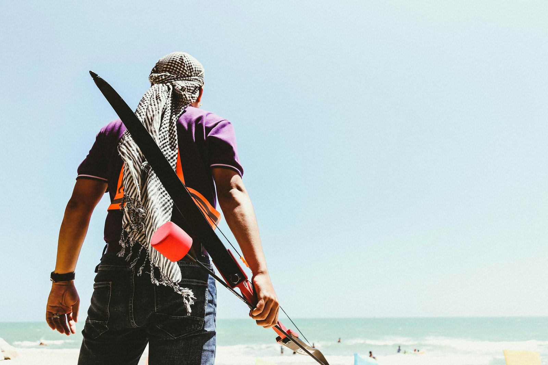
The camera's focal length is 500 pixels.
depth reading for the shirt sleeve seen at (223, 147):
1.6 m
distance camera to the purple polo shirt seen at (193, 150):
1.6 m
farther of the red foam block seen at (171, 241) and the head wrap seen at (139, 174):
The head wrap
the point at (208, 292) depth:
1.4 m
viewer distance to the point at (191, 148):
1.6 m
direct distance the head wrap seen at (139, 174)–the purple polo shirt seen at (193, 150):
0.2 m
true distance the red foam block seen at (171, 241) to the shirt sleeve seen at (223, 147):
0.4 m
